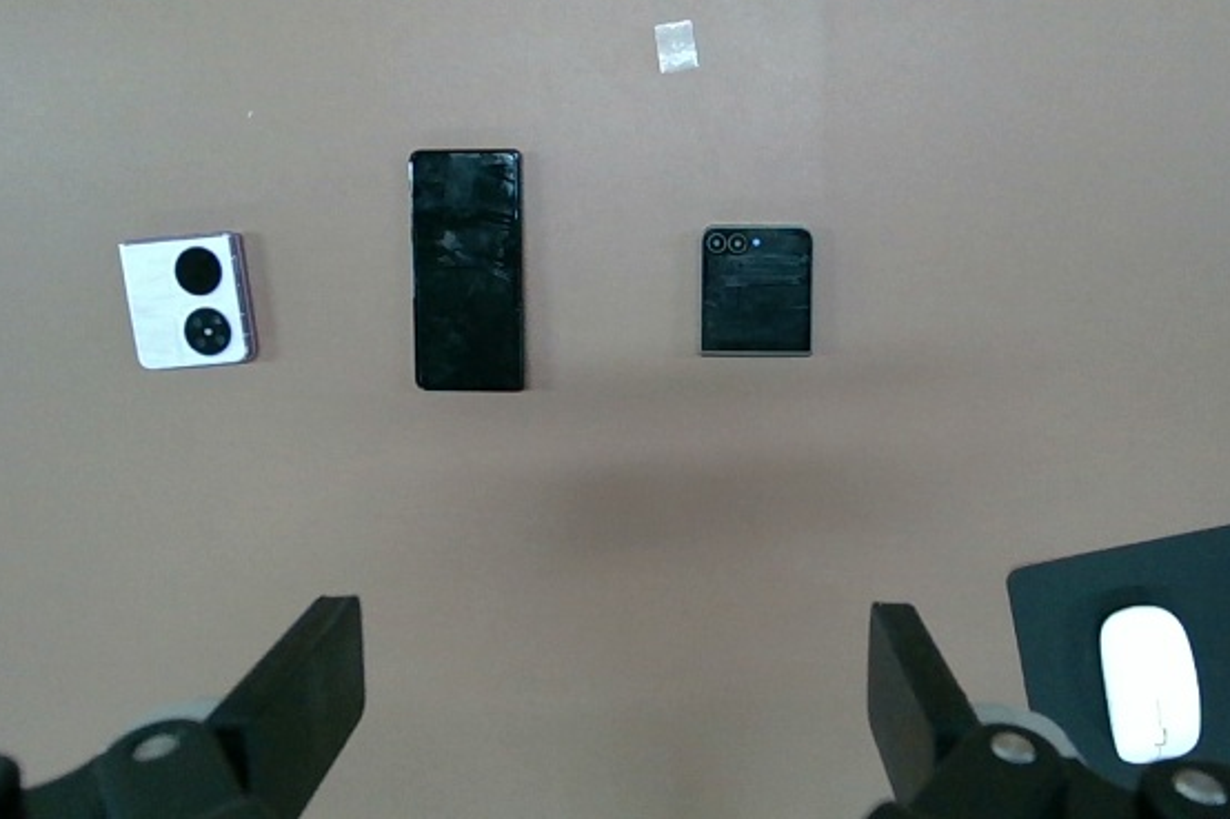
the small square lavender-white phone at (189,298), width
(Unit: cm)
approximately 8.0 cm
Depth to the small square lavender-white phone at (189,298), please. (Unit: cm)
approximately 55.7 cm
